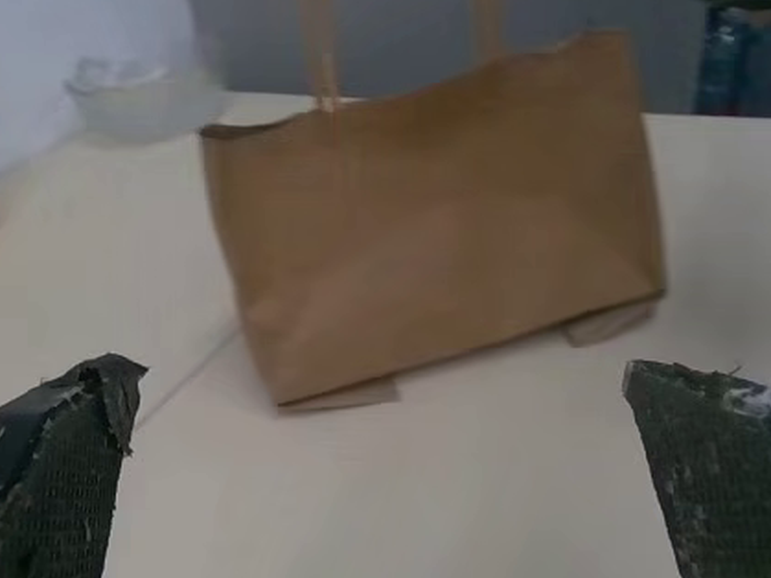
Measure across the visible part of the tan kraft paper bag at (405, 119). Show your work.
Physical span: about 19.1 cm
Edges: (207, 173), (630, 59)
Apparent span = sqrt((630 - 207)^2 + (173 - 59)^2) = 438 px
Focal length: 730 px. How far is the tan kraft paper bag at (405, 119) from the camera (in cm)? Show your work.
Distance from the camera = focal length * physical span / apparent span = 730 * 19.1 / 438 = 31.8 cm
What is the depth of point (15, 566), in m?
0.066
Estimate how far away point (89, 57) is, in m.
0.746
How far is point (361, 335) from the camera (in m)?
0.334
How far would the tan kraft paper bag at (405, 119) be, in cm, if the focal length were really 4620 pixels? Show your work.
Distance from the camera = focal length * physical span / apparent span = 4620 * 19.1 / 438 = 201.5 cm
